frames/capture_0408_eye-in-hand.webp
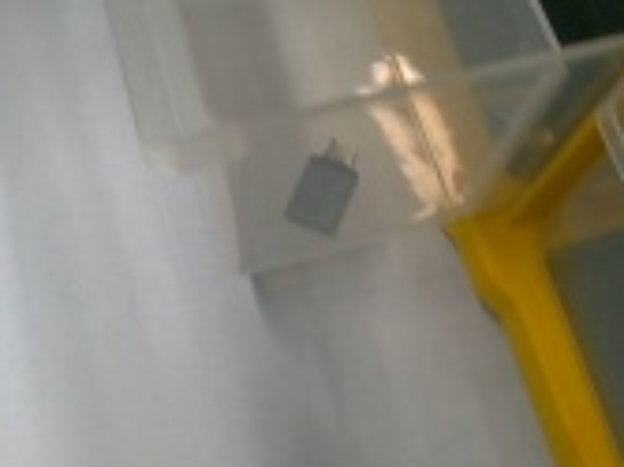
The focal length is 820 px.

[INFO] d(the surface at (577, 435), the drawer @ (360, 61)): 137 millimetres
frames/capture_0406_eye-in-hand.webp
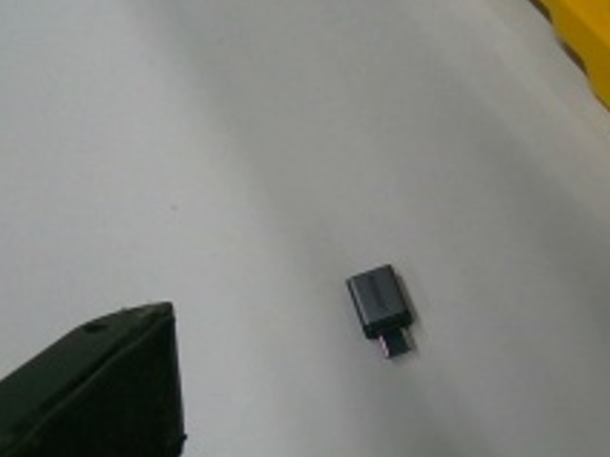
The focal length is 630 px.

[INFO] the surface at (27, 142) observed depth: 242 millimetres
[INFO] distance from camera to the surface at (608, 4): 200 millimetres
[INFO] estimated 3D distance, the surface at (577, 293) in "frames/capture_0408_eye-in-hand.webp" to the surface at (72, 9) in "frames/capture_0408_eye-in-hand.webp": 182 millimetres
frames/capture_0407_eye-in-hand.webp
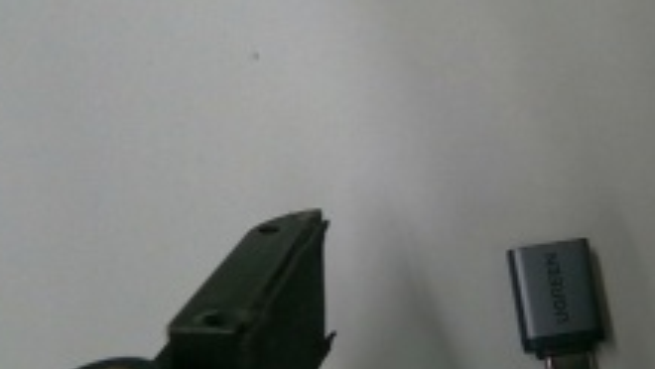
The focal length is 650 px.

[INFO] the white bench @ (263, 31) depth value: 141 millimetres
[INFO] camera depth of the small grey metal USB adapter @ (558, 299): 107 millimetres
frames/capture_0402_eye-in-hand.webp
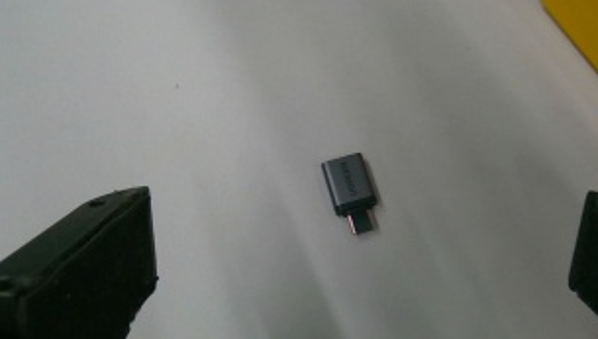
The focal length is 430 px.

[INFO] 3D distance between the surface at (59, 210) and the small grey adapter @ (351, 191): 103 millimetres
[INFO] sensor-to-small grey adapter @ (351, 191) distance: 141 millimetres
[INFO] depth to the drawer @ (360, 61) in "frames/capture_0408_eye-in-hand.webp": 274 millimetres
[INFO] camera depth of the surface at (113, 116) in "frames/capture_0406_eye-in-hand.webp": 242 millimetres
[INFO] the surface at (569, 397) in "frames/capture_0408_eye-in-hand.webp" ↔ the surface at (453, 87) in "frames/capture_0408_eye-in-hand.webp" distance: 103 millimetres
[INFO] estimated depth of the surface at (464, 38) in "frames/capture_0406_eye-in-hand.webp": 235 millimetres
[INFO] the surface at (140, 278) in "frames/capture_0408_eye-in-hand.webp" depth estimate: 236 millimetres
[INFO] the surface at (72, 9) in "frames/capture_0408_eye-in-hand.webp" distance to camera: 270 millimetres
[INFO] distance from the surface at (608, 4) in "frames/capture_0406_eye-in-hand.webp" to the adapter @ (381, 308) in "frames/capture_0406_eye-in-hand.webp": 128 millimetres
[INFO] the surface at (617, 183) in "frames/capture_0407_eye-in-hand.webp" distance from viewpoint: 117 millimetres
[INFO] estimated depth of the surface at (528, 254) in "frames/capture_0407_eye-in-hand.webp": 110 millimetres
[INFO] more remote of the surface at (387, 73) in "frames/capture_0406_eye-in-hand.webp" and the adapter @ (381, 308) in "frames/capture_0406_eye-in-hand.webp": the surface at (387, 73) in "frames/capture_0406_eye-in-hand.webp"
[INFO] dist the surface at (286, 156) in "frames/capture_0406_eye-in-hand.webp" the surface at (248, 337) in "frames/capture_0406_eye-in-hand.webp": 66 millimetres
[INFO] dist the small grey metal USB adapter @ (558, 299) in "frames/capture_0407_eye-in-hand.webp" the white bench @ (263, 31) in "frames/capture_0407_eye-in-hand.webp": 81 millimetres
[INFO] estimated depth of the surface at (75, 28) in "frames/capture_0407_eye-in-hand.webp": 150 millimetres
